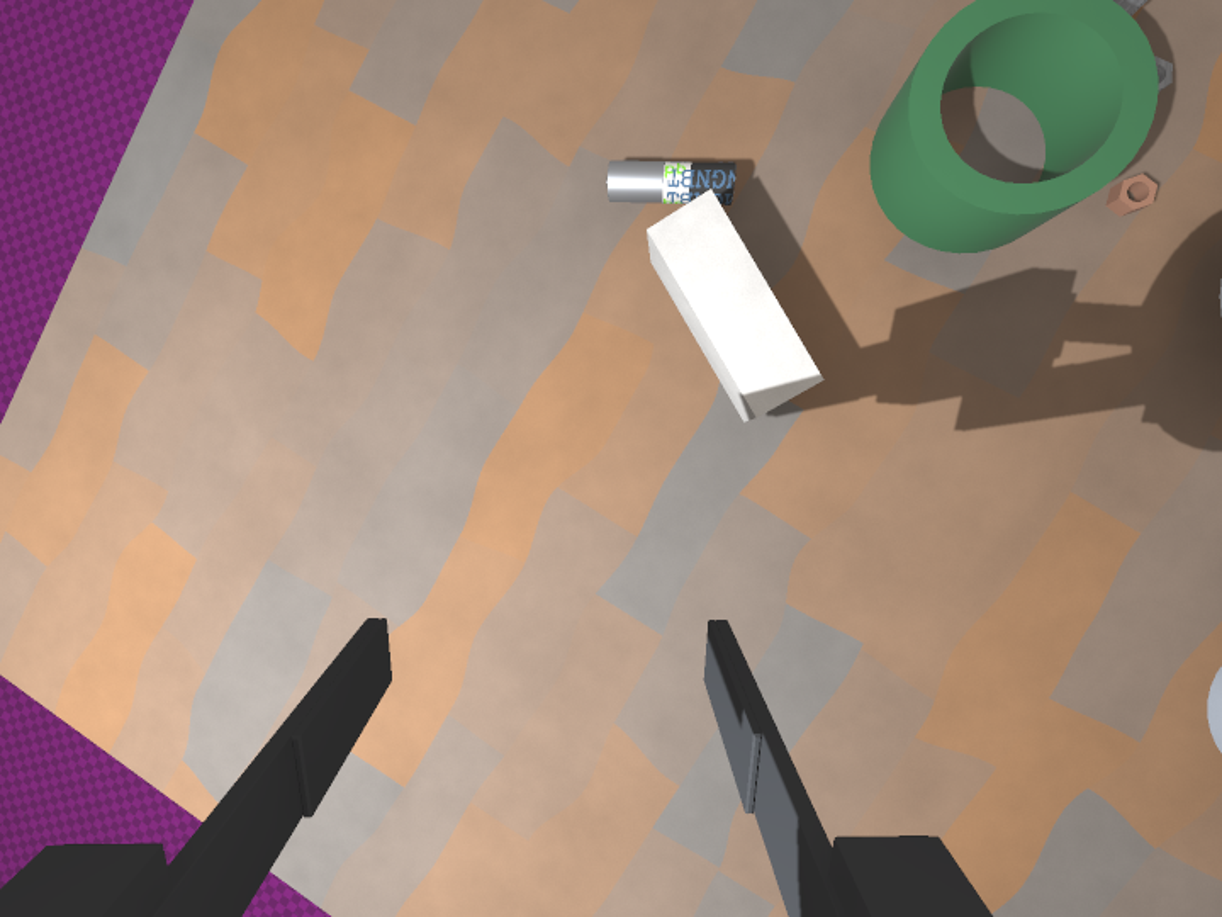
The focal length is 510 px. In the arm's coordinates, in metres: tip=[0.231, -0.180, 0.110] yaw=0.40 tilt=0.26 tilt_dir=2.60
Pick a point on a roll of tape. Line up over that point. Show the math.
Roll of tape: pixel (1065, 89)
Going straight down, the gripper lands at: (624, 526)
Error right in the picture ≈ 0.218 m
Error up in the picture ≈ 0.229 m
Picture right, in the arm's axes = (cos(yaw), sin(yaw)) = (cos(0.40), sin(0.40)) = (0.921, 0.389)
Picture up, in the arm's axes = (-sin(yaw), cos(yaw)) = (-0.389, 0.921)
Move = error right × picture right + error up × picture up = 0.218 × (0.921, 0.389) + 0.229 × (-0.389, 0.921) = (0.112, 0.296) m
Target = tip + move = (0.231, -0.180) + (0.112, 0.296) = (0.343, 0.116) m
Length of the move = √(0.112² + 0.296²) = 0.316 m
Already lined up (within 0.02 m)? 0.316 ≥ 0.02, so no
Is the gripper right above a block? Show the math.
Block: pixel (730, 308)
Going straight down, the gripper lands at: (624, 526)
Error right in the picture ≈ 0.055 m
Error up in the picture ≈ 0.118 m
Picture right, in the arm's axes = (cos(yaw), sin(yaw)) = (cos(0.40), sin(0.40)) = (0.921, 0.389)
Picture up, in the arm's axes = (-sin(yaw), cos(yaw)) = (-0.389, 0.921)
Move = error right × picture right + error up × picture up = 0.055 × (0.921, 0.389) + 0.118 × (-0.389, 0.921) = (0.005, 0.130) m
Target = tip + move = (0.231, -0.180) + (0.005, 0.130) = (0.236, -0.050) m
Length of the move = √(0.005² + 0.130²) = 0.130 m
Lined up (within 0.02 m)? 0.130 ≥ 0.02, so no
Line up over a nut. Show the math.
Nut: pixel (1139, 191)
Going straight down, the gripper lands at: (624, 526)
Error right in the picture ≈ 0.268 m
Error up in the picture ≈ 0.186 m
Picture right, in the arm's axes = (cos(yaw), sin(yaw)) = (cos(0.40), sin(0.40)) = (0.921, 0.389)
Picture up, in the arm's axes = (-sin(yaw), cos(yaw)) = (-0.389, 0.921)
Move = error right × picture right + error up × picture up = 0.268 × (0.921, 0.389) + 0.186 × (-0.389, 0.921) = (0.174, 0.276) m
Target = tip + move = (0.231, -0.180) + (0.174, 0.276) = (0.405, 0.096) m
Length of the move = √(0.174² + 0.276²) = 0.326 m
Already lined up (within 0.02 m)? 0.326 ≥ 0.02, so no
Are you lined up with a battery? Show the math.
Battery: pixel (669, 180)
Going straight down, the gripper lands at: (624, 526)
Error right in the picture ≈ 0.023 m
Error up in the picture ≈ 0.194 m
Picture right, in the arm's axes = (cos(yaw), sin(yaw)) = (cos(0.40), sin(0.40)) = (0.921, 0.389)
Picture up, in the arm's axes = (-sin(yaw), cos(yaw)) = (-0.389, 0.921)
Move = error right × picture right + error up × picture up = 0.023 × (0.921, 0.389) + 0.194 × (-0.389, 0.921) = (-0.054, 0.188) m
Target = tip + move = (0.231, -0.180) + (-0.054, 0.188) = (0.177, 0.008) m
Length of the move = √((-0.054)² + 0.188²) = 0.196 m
Lined up (within 0.02 m)? 0.196 ≥ 0.02, so no
